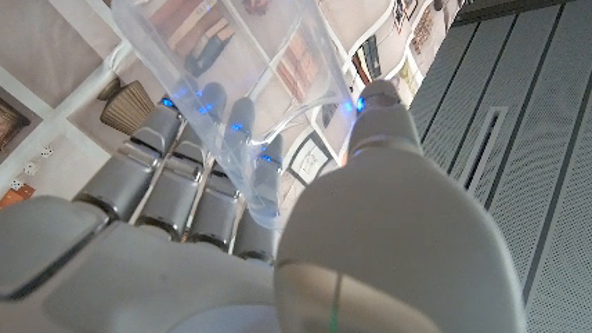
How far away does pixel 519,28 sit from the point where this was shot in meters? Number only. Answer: 1.95
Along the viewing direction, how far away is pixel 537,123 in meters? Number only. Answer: 1.53
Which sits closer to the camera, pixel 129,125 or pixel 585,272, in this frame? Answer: pixel 129,125
